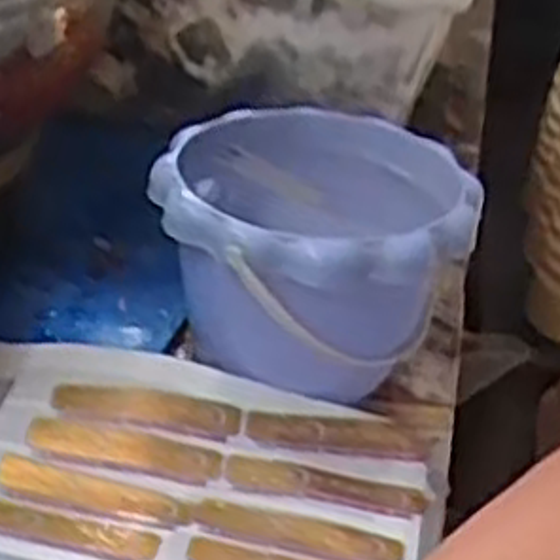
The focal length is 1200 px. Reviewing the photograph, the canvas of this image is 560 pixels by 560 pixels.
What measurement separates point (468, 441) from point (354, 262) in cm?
64.9

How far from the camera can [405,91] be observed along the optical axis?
0.817m

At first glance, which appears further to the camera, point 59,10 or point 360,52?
point 360,52

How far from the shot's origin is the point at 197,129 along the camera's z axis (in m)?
0.628

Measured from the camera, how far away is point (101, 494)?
543mm

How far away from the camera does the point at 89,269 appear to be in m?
0.705

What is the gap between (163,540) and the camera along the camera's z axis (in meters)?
0.522

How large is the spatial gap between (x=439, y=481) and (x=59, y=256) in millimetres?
263

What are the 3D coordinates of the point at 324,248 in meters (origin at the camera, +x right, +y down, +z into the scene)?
(0.019, -0.013, 0.534)

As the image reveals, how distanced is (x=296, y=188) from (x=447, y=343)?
0.417ft

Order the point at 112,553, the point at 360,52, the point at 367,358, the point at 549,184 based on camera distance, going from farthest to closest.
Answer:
the point at 549,184
the point at 360,52
the point at 367,358
the point at 112,553

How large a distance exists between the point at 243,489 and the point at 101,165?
30.7cm

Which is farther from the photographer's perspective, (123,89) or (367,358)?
(123,89)

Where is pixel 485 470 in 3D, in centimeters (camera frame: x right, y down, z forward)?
(19.4, 18.2, 117.0)

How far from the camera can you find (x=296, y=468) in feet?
1.881

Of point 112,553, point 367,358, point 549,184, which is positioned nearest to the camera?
point 112,553

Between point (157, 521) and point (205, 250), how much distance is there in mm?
127

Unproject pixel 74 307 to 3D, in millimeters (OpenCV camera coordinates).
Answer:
(-116, 15, 676)

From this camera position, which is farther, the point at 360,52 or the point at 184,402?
the point at 360,52

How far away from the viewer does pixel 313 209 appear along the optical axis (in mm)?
651

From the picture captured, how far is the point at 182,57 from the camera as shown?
835 mm

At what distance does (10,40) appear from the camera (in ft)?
1.784

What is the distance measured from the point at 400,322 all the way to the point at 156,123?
355 mm
